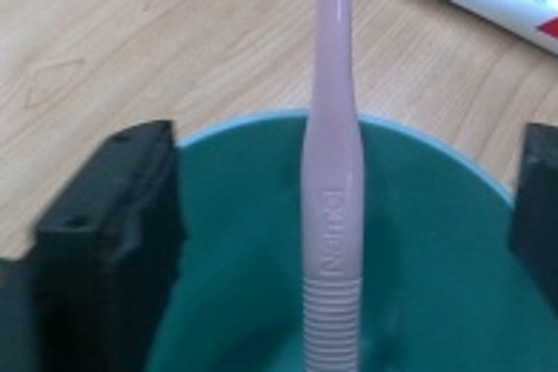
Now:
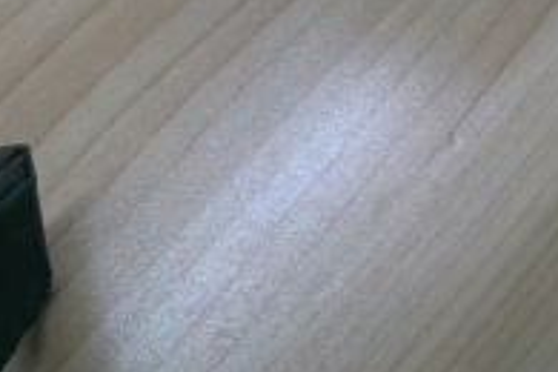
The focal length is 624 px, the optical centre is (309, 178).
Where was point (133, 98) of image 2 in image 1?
out of view
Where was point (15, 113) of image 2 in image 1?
out of view
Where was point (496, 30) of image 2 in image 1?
out of view
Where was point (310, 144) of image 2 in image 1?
out of view
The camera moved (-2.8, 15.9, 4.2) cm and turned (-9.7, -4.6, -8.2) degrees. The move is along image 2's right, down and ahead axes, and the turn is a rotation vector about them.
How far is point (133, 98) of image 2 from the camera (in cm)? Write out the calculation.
Same point in image 1: out of view, so can't triangulate
Depth ≈ 11.0 cm
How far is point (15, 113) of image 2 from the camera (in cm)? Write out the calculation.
Same point in image 1: out of view, so can't triangulate
Depth ≈ 10.8 cm
